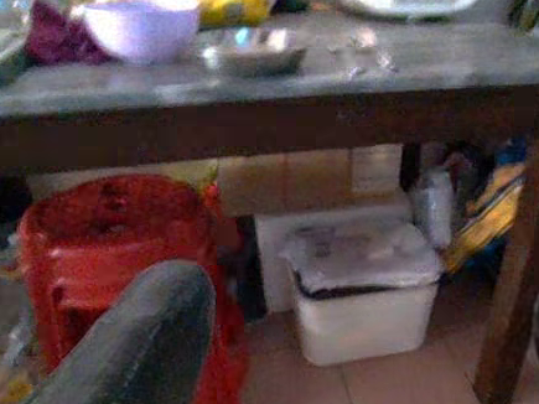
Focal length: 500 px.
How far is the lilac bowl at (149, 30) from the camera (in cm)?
58.1
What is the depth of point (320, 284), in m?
1.02
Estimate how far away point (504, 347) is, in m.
0.94
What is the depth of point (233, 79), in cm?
54.7
